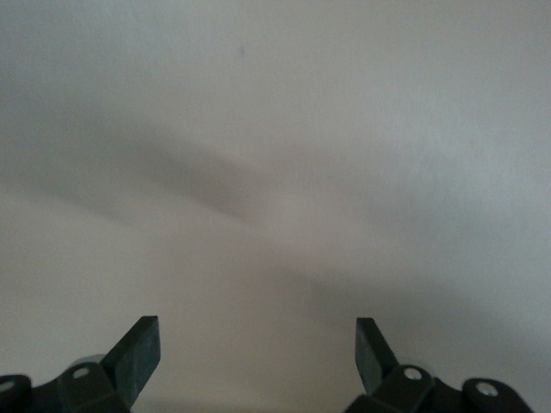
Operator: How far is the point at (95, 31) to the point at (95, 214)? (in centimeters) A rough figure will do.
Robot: 13 centimeters.
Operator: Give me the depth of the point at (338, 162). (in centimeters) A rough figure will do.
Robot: 25 centimeters.
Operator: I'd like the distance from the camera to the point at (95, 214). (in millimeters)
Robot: 258 millimeters.
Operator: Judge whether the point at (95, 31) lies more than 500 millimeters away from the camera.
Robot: No.
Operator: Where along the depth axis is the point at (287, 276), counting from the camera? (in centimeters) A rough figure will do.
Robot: 28 centimeters.
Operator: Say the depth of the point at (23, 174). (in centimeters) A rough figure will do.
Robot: 25 centimeters.
